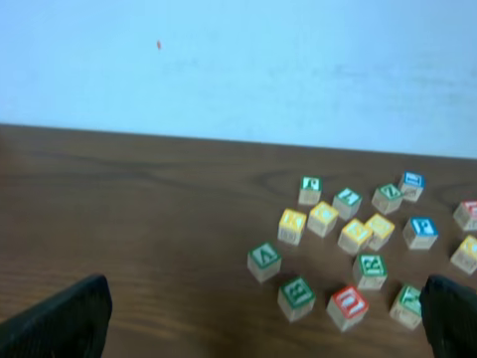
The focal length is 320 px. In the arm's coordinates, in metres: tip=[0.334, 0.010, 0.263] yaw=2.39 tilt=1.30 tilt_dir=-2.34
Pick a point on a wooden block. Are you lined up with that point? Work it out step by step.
Wooden block: at (405, 312)
Spot straight below the gripper: below the picture
Gap right in the picture ≈ 0.171 m
Gap up in the picture ≈ 0.116 m
Picture right, in the arm's axes = (cos(yaw), sin(yaw)) = (cos(2.39), sin(2.39)) = (-0.731, 0.683)
Picture up, in the arm's axes = (-sin(yaw), cos(yaw)) = (-0.683, -0.731)
Move = gap right × picture right + gap up × picture up = 0.171 × (-0.731, 0.683) + 0.116 × (-0.683, -0.731) = (-0.204, 0.032) m
Goal = tip + move = (0.334, 0.010) + (-0.204, 0.032) = (0.130, 0.042) m
Distance to move = √((-0.204)² + 0.032²) = 0.206 m
Lined up (within 0.02 m)? 0.206 ≥ 0.02, so no
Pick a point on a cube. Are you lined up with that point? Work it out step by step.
Cube: at (472, 253)
Spot straight below the gripper: below the picture
Gap right in the picture ≈ 0.276 m
Gap up in the picture ≈ 0.191 m
Picture right, in the arm's axes = (cos(yaw), sin(yaw)) = (cos(2.39), sin(2.39)) = (-0.731, 0.683)
Picture up, in the arm's axes = (-sin(yaw), cos(yaw)) = (-0.683, -0.731)
Move = gap right × picture right + gap up × picture up = 0.276 × (-0.731, 0.683) + 0.191 × (-0.683, -0.731) = (-0.332, 0.049) m
Goal = tip + move = (0.334, 0.010) + (-0.332, 0.049) = (0.002, 0.059) m
Distance to move = √((-0.332)² + 0.049²) = 0.336 m
Lined up (within 0.02 m)? 0.336 ≥ 0.02, so no
